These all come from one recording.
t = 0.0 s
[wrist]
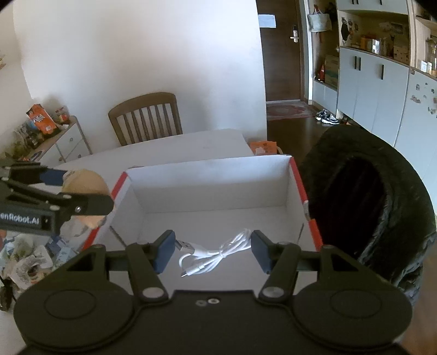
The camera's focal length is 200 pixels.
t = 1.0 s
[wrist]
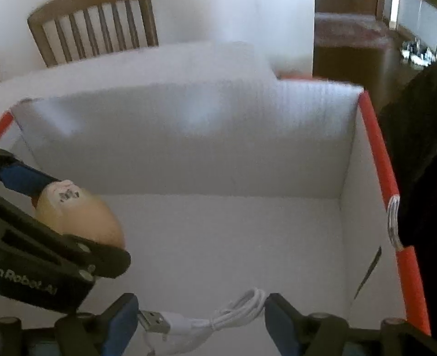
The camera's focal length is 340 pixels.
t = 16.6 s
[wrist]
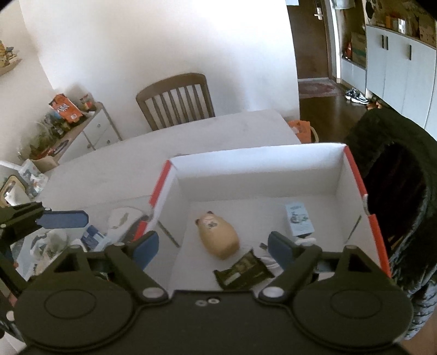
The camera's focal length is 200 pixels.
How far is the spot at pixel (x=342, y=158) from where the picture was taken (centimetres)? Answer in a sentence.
From where the picture was taken, the spot at pixel (x=342, y=158) is about 25.9 centimeters away.
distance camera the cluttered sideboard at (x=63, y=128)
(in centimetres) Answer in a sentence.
The distance from the camera to the cluttered sideboard at (x=63, y=128) is 102.6 centimeters.
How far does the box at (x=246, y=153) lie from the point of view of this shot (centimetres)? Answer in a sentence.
From where the picture was taken, the box at (x=246, y=153) is about 29.2 centimeters away.
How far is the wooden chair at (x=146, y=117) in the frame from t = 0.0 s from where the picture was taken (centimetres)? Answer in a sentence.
Along the camera's viewing axis, the wooden chair at (x=146, y=117) in the frame from t = 0.0 s is 122.7 centimeters out.
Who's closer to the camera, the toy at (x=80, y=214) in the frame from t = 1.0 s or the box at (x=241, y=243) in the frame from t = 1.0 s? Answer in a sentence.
Between the box at (x=241, y=243) in the frame from t = 1.0 s and the toy at (x=80, y=214) in the frame from t = 1.0 s, the nearer to the camera turns out to be the toy.
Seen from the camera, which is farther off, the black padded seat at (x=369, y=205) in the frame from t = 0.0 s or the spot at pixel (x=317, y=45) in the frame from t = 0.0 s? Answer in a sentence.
When the black padded seat at (x=369, y=205) in the frame from t = 0.0 s and the spot at pixel (x=317, y=45) in the frame from t = 0.0 s are compared by camera distance, the farther is the spot at pixel (x=317, y=45) in the frame from t = 0.0 s.
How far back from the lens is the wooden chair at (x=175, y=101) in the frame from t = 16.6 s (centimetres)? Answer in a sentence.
Measured from the camera, the wooden chair at (x=175, y=101) in the frame from t = 16.6 s is 120.3 centimeters away.
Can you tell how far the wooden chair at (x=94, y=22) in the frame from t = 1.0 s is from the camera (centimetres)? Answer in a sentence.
The wooden chair at (x=94, y=22) in the frame from t = 1.0 s appears at a camera distance of 108.4 centimeters.
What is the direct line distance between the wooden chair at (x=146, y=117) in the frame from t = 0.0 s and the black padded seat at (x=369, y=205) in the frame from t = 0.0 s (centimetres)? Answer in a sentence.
The segment joining the wooden chair at (x=146, y=117) in the frame from t = 0.0 s and the black padded seat at (x=369, y=205) in the frame from t = 0.0 s has a length of 127.2 centimeters.
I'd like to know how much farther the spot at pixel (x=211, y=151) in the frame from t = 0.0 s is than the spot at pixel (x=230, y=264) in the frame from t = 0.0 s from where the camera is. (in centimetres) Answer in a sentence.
The camera's distance to the spot at pixel (x=211, y=151) in the frame from t = 0.0 s is greater than its distance to the spot at pixel (x=230, y=264) in the frame from t = 0.0 s by 25.3 centimeters.
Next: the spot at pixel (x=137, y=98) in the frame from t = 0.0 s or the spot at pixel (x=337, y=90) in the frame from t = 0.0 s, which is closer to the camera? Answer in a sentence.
Looking at the spot at pixel (x=137, y=98) in the frame from t = 0.0 s and the spot at pixel (x=337, y=90) in the frame from t = 0.0 s, what sits nearer the lens is the spot at pixel (x=137, y=98) in the frame from t = 0.0 s.
